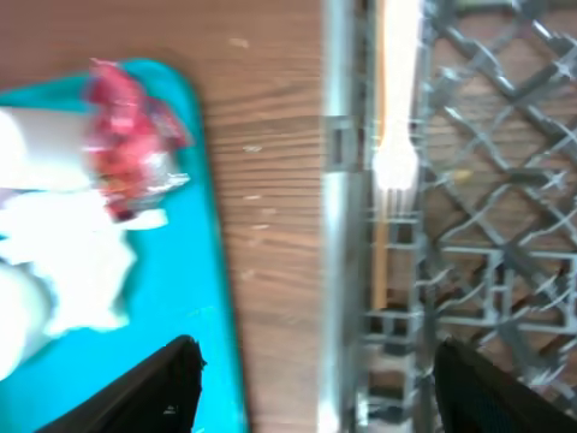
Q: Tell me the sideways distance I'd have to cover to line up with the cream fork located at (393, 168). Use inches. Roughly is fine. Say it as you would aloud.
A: Right two inches.
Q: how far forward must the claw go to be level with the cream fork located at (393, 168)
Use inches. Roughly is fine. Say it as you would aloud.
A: Seven inches.
